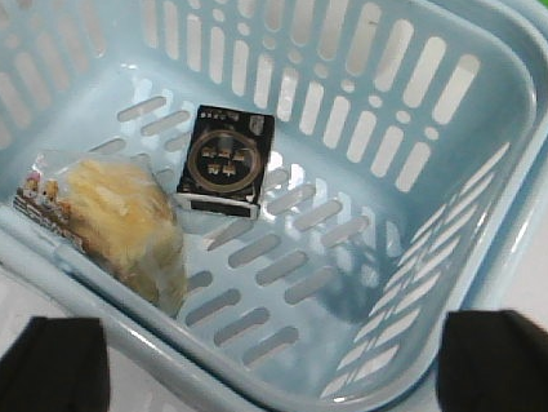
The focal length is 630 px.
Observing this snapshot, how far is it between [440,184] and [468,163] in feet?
0.131

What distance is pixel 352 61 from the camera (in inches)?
14.67

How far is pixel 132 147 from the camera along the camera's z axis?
17.70 inches

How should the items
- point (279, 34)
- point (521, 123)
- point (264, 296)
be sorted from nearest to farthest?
point (521, 123) → point (279, 34) → point (264, 296)

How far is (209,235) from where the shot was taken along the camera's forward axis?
42.5 centimetres

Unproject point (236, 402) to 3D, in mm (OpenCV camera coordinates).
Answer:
(-12, 63, 207)

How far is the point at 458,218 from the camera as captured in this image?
29.7cm

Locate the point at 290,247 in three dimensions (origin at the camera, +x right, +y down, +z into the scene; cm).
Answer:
(1.1, 2.8, 42.6)

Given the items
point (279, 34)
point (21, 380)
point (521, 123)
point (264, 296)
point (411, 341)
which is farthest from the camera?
point (264, 296)

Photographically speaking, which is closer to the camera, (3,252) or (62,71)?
(3,252)

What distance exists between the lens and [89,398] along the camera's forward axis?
0.326 feet

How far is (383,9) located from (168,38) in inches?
7.06

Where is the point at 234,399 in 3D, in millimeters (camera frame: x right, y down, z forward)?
(-13, 62, 208)

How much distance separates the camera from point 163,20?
43.3 cm

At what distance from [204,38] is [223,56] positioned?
0.057 feet

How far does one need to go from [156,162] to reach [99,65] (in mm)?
85

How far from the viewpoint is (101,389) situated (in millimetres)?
107

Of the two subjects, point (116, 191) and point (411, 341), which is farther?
point (116, 191)

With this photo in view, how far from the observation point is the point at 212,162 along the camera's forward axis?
0.419 m

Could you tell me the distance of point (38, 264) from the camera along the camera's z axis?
22.3cm

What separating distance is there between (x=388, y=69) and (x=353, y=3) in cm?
4.3

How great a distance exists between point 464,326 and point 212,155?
0.327 m

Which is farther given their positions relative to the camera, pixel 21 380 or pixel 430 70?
pixel 430 70
